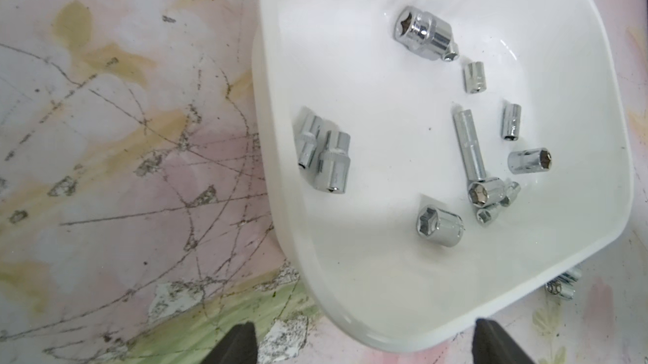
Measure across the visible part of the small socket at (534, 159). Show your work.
True span ≈ 3.3 cm
Opposite edges: (507, 163), (551, 158)
Apparent span = √((551 - 507)² + (163 - 158)²) = 44 px
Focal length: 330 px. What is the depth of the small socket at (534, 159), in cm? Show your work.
Depth = focal length × true span / apparent span = 330 × 3.3 / 44 = 24.8 cm
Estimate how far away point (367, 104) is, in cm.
19.5
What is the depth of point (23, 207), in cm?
12.0
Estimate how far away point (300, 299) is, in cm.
16.6
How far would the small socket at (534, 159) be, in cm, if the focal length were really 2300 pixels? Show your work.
Depth = focal length × true span / apparent span = 2300 × 3.3 / 44 = 172.5 cm
